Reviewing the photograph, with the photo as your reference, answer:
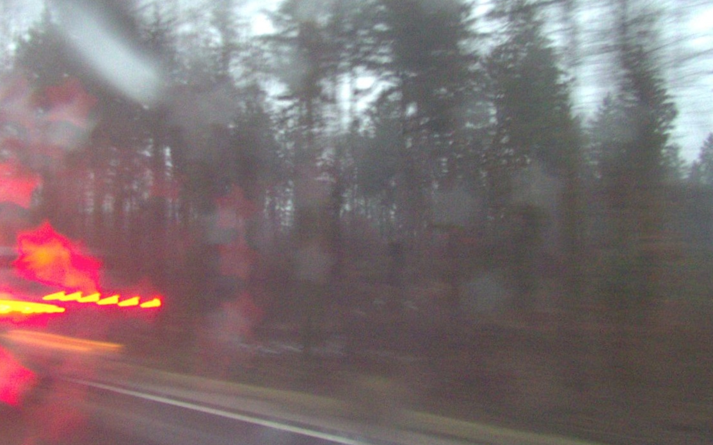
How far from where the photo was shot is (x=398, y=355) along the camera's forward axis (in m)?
11.6

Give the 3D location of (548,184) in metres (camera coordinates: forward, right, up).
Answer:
(12.72, 3.55, 0.69)

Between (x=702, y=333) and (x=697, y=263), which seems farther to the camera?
(x=702, y=333)

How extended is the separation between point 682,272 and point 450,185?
6.69 metres

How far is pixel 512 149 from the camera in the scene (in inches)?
557

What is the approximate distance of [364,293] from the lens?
11891 millimetres

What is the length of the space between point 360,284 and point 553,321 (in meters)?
3.42

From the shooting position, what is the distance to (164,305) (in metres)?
4.33

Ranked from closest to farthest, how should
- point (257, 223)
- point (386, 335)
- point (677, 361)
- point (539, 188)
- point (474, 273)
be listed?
point (677, 361)
point (386, 335)
point (539, 188)
point (474, 273)
point (257, 223)

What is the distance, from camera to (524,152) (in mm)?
13898

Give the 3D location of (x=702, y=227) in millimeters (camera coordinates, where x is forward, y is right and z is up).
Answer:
(14981, 7353, -123)

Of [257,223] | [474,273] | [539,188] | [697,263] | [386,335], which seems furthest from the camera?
[257,223]

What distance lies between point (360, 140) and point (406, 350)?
7889mm

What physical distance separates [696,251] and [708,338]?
147 inches

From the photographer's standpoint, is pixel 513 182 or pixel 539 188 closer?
pixel 539 188

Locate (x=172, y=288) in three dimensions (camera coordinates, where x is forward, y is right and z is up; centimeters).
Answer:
(436, -130, -45)

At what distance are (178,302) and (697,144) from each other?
14.0 meters

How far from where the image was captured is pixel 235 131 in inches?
1344

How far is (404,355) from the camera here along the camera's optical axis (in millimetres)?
11413

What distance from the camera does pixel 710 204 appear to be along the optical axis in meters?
15.1

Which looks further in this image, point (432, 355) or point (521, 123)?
point (521, 123)

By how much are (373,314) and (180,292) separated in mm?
7914

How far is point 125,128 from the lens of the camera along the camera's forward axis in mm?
24888
